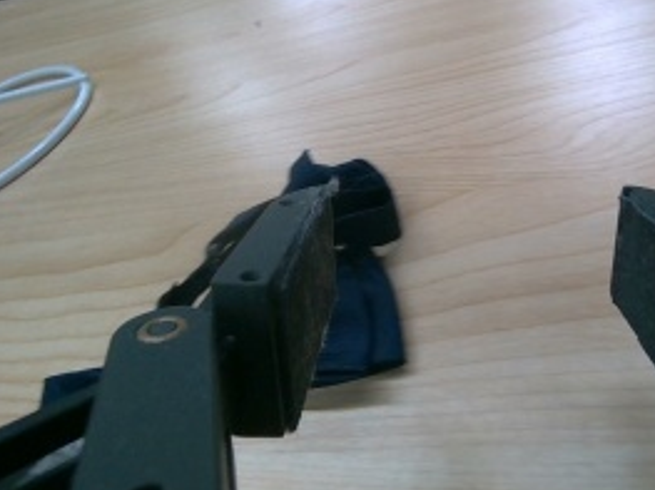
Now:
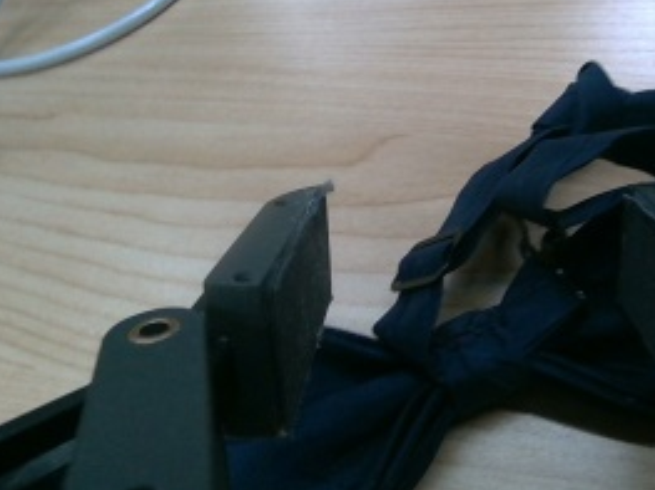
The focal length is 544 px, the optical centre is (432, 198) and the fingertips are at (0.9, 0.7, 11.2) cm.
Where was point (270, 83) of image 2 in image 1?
[115, 200]
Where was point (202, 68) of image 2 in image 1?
[68, 196]
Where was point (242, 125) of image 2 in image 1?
[90, 236]
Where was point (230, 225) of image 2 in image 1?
[68, 312]
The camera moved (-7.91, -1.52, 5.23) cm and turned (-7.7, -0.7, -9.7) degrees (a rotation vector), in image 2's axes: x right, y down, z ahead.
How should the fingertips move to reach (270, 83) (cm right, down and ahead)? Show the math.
In image 1: (115, 200)
Lens distortion: small
With the camera's turn undone = (115, 200) rotated by (7.7, 0.7, 9.7) degrees = (130, 73)
Shift in x = 130 - 270 = -140 px
Pixels from centre = 130 - 432 = -302 px
Depth = (focal length * move right - pixels from centre * move ahead) / shift = (544 * (-7.91) - (-302) * 5.23) / (-140) = (-4303.04 - (-1579.46)) / (-140) = -2723.58 / (-140) = 19.5 cm
Right of the camera = (x - centre x) * depth / focal length = (270 - 432) * 19.5 / 544 = -5.8 cm
Down from the camera = (y - centre y) * depth / focal length = (83 - 198) * 19.5 / 544 = -4.1 cm
From the fingertips = (right, down, depth) - fingertips = (-5.8, -4.1, 19.5) - (0.9, 0.7, 11.2) = (-6.7, -4.8, 8.3) cm
Would closing now pinch that exact spot? no
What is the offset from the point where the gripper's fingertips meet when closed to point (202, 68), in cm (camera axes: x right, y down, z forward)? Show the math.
In image 1: (68, 196)
Lens distortion: small
With the camera's turn undone = (68, 196) rotated by (7.7, 0.7, 9.7) degrees = (83, 61)
Shift in x = 83 - 202 = -119 px
Pixels from centre = 83 - 432 = -349 px
Depth = (focal length * move right - pixels from centre * move ahead) / shift = (544 * (-7.91) - (-349) * 5.23) / (-119) = (-4303.04 - (-1825.27)) / (-119) = -2477.77 / (-119) = 20.8 cm
Right of the camera = (x - centre x) * depth / focal length = (202 - 432) * 20.8 / 544 = -8.8 cm
Down from the camera = (y - centre y) * depth / focal length = (68 - 198) * 20.8 / 544 = -5.0 cm
From the fingertips = (right, down, depth) - fingertips = (-8.8, -5.0, 20.8) - (0.9, 0.7, 11.2) = (-9.7, -5.7, 9.6) cm
Would closing now pinch that exact spot? no
